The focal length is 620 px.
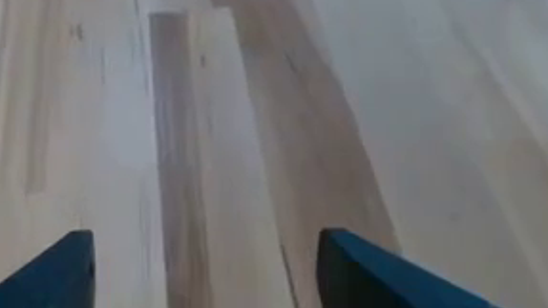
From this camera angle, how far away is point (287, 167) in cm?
26.2

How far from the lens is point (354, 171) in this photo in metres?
0.264

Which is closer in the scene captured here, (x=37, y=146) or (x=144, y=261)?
(x=144, y=261)

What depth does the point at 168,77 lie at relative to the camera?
291mm

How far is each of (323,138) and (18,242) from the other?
135 millimetres

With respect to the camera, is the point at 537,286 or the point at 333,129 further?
the point at 333,129

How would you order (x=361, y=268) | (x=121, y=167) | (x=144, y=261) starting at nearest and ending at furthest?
(x=361, y=268)
(x=144, y=261)
(x=121, y=167)

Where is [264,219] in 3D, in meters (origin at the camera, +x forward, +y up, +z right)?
(0.244, -0.025, -0.005)

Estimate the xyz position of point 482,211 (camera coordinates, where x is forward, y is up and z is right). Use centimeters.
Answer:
(25.6, -2.2, 7.8)

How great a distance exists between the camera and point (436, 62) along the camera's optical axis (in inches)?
12.27

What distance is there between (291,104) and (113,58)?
90 mm

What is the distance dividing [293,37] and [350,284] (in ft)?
0.776

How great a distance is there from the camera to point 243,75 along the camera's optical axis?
29.6 cm

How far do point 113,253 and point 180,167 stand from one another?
0.049 m

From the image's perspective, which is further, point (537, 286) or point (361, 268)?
point (537, 286)

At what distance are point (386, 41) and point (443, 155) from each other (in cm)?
7.5

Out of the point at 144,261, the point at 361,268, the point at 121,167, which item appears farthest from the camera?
the point at 121,167

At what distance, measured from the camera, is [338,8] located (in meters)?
0.335

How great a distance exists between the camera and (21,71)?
287 millimetres

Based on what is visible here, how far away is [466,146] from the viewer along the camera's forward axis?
27.8 cm

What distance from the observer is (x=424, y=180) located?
264mm

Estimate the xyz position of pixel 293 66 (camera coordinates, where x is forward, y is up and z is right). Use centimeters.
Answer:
(30.4, 4.2, 0.8)

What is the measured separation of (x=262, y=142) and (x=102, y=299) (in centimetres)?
9.7
